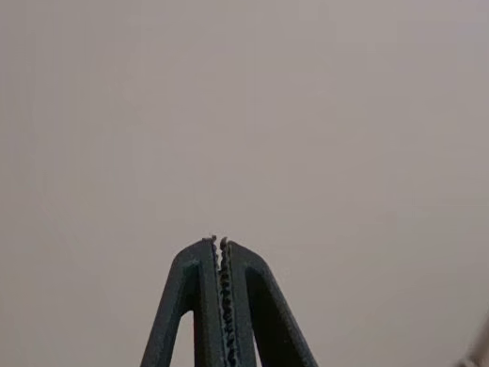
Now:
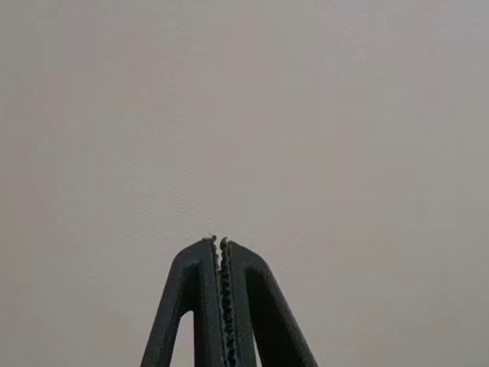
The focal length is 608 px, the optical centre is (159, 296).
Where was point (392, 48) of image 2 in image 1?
[367, 24]
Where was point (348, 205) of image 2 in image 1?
[331, 172]
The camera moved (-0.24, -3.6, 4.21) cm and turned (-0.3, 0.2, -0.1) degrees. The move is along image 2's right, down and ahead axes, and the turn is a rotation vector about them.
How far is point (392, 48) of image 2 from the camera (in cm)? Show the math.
Same point in image 1: (367, 24)
Lens distortion: small
Corrected for the turn = (367, 24) rotated by (0.3, -0.2, 0.1) degrees = (366, 21)
Parallax in y = 21 - 48 = -27 px
Pixels from centre = 21 - 296 = -275 px
Depth = (focal length * move down - pixels from centre * move ahead) / parallax = (608 * (-3.6) - (-275) * 4.21) / (-27) = (-2188.8 - (-1157.75)) / (-27) = -1031.05 / (-27) = 38.2 cm
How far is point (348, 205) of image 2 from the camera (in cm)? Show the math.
Same point in image 1: (331, 172)
Lens distortion: small
Corrected for the turn = (331, 172) rotated by (0.3, -0.2, 0.1) degrees = (329, 169)
Parallax in y = 169 - 205 = -36 px
Pixels from centre = 169 - 296 = -127 px
Depth = (focal length * move down - pixels from centre * move ahead) / parallax = (608 * (-3.6) - (-127) * 4.21) / (-36) = (-2188.8 - (-534.67)) / (-36) = -1654.13 / (-36) = 45.9 cm
